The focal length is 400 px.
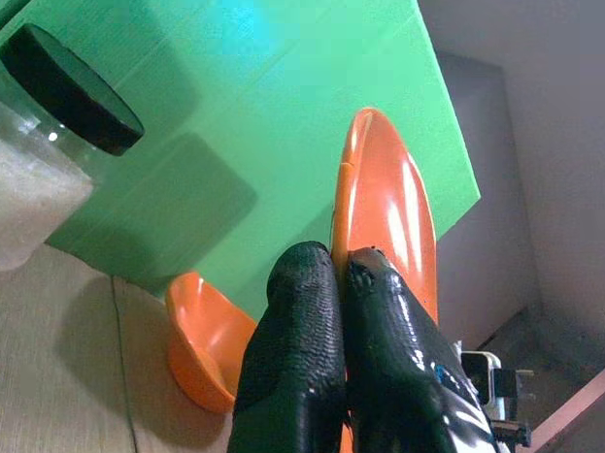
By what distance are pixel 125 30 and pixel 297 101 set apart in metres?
0.19

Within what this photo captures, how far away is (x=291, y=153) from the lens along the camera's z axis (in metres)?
0.49

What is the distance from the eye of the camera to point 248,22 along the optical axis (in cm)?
38.8

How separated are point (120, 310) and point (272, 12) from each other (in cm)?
34.3

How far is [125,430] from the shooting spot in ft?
0.99

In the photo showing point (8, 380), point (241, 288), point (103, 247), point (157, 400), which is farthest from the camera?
point (241, 288)

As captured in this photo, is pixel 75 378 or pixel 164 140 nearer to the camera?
pixel 75 378

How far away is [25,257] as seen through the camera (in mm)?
322

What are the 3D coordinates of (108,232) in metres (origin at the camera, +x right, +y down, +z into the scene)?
(-0.210, 0.006, 0.428)

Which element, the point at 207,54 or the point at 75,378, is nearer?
the point at 75,378

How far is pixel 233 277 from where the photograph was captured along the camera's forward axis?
1.798 feet

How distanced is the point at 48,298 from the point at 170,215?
15.2 centimetres

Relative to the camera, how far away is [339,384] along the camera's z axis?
61mm

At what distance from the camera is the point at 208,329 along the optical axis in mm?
502

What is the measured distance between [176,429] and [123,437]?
0.06 m

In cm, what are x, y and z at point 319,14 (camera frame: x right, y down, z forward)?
(1.7, -22.3, 41.2)

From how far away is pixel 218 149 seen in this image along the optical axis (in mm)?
444

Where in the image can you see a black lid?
[71,91]

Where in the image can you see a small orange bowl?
[204, 341]
